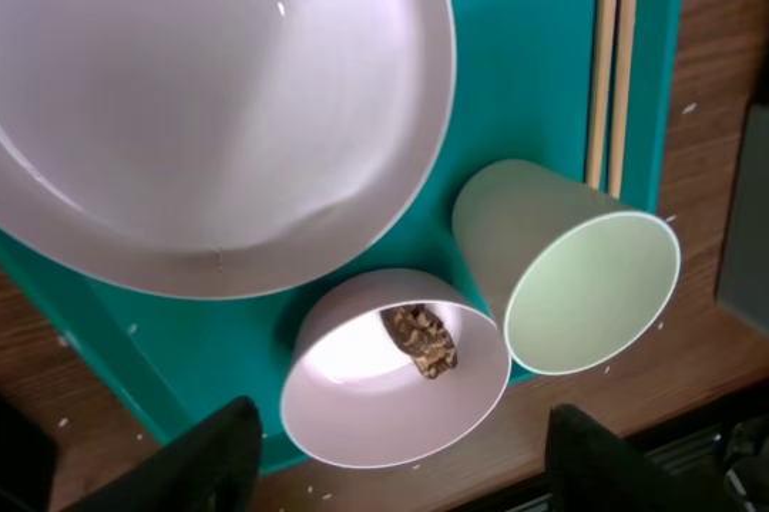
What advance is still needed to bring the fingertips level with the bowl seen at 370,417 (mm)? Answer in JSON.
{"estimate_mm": 130}
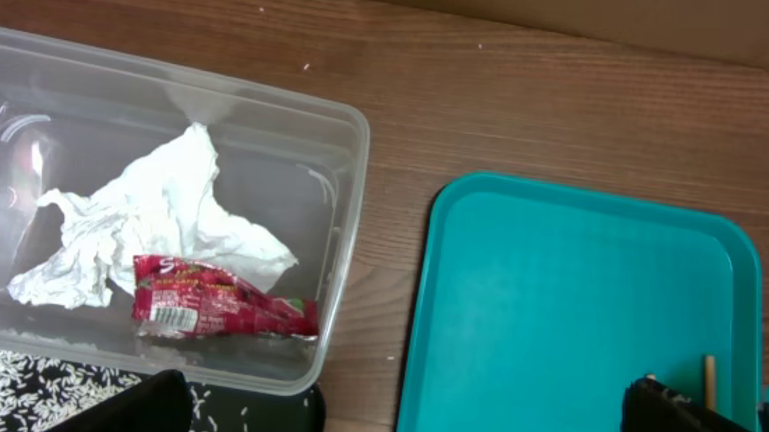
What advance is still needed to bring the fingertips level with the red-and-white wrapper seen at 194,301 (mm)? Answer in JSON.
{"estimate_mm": 202}
